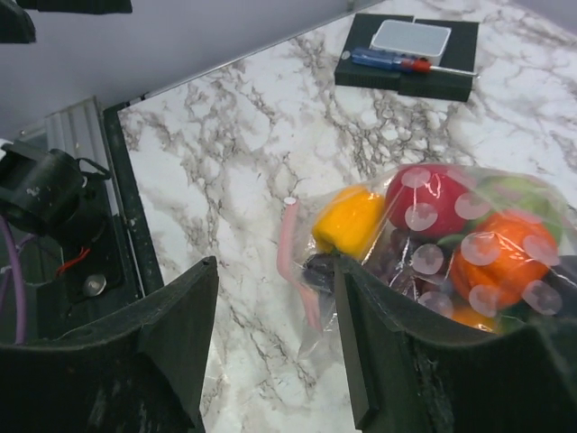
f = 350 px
### From the camera's point of view, which is nearer: the yellow pepper at (347, 225) or the red tomato at (424, 193)?
the red tomato

